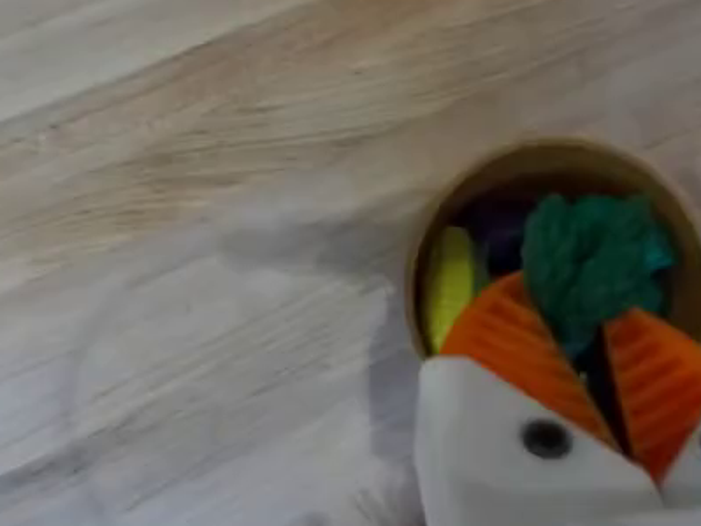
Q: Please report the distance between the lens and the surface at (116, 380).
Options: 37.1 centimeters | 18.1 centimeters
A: 37.1 centimeters
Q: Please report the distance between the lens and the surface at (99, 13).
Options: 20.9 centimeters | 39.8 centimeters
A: 39.8 centimeters
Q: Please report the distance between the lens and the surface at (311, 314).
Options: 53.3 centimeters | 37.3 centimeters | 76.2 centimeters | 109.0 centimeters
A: 37.3 centimeters
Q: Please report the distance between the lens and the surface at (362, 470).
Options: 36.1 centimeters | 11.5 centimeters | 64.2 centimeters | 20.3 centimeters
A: 36.1 centimeters
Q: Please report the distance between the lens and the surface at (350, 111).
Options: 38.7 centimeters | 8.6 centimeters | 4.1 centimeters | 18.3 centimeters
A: 38.7 centimeters
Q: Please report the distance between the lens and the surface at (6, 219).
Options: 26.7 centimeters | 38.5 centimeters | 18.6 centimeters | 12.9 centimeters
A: 38.5 centimeters
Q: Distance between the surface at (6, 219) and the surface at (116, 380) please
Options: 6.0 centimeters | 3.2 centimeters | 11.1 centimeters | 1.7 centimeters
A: 11.1 centimeters
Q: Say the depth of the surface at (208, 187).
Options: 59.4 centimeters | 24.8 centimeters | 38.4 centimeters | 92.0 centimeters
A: 38.4 centimeters
